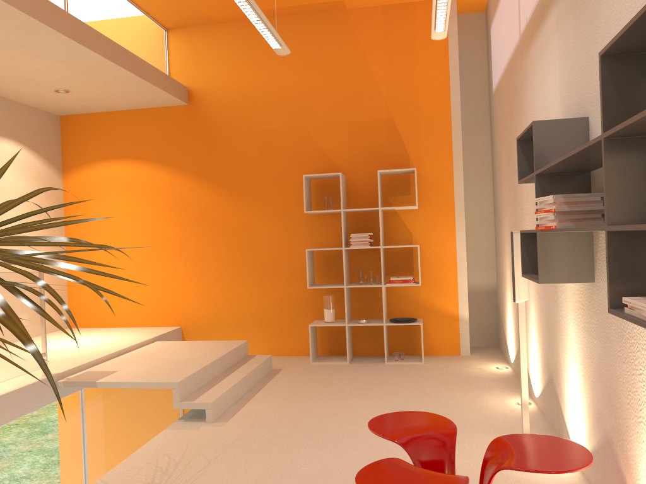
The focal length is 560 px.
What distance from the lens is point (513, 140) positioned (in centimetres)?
481

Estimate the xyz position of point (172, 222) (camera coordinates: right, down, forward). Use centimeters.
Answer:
(-177, -23, 658)

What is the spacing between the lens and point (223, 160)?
21.2ft

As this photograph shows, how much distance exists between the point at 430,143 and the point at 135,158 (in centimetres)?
344

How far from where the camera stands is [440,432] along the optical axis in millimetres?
2475

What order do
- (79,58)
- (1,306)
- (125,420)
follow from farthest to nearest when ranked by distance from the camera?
(125,420) → (79,58) → (1,306)

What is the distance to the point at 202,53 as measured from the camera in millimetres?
6493

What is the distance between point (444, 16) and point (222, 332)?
166 inches

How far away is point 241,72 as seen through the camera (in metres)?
6.41

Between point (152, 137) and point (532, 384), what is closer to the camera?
point (532, 384)

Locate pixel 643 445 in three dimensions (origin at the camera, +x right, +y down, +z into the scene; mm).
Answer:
(1220, 774, 2128)

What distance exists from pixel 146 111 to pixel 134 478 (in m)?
4.62

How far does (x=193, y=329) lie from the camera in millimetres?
6553

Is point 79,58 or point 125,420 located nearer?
point 79,58

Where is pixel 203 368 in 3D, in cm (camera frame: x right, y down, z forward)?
(-98, 104, 460)

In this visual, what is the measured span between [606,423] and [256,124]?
4859 millimetres

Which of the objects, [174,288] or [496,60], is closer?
[496,60]

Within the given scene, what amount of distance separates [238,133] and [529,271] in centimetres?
416

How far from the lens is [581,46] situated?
273cm

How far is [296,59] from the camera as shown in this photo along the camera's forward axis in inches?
248

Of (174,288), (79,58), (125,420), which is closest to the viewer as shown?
(79,58)

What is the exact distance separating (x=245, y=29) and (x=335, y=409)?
4.37 m

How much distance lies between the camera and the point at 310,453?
3441mm
